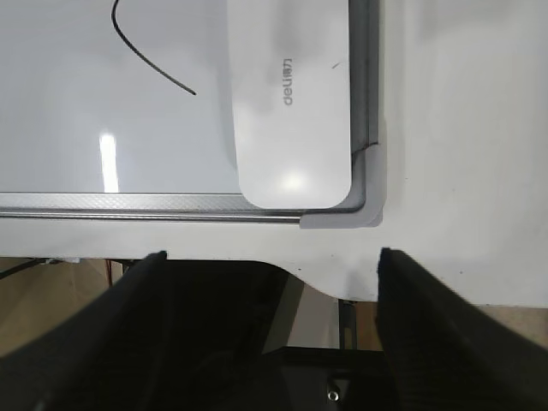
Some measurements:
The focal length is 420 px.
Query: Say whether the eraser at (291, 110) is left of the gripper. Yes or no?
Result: No
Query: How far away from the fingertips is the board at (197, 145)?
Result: ~149 mm
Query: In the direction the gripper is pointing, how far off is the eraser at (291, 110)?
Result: ~105 mm
